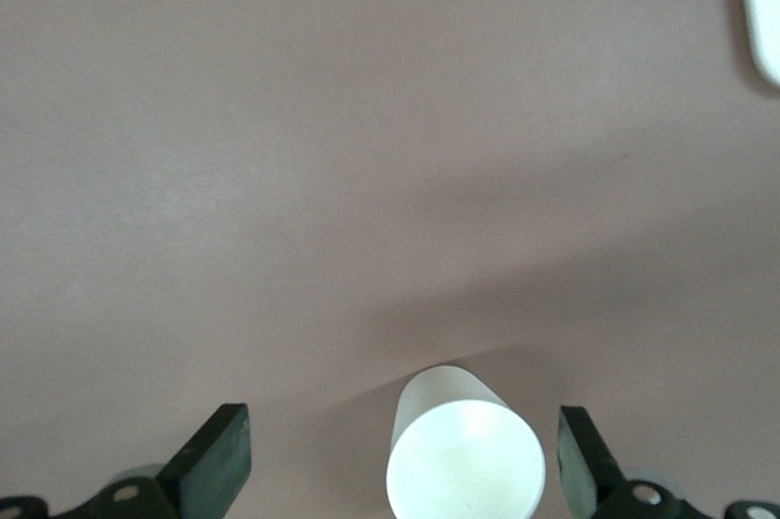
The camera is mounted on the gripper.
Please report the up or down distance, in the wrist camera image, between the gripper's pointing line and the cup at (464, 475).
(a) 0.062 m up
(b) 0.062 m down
b
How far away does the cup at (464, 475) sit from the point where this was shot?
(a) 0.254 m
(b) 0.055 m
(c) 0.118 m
a
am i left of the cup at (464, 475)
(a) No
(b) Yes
b
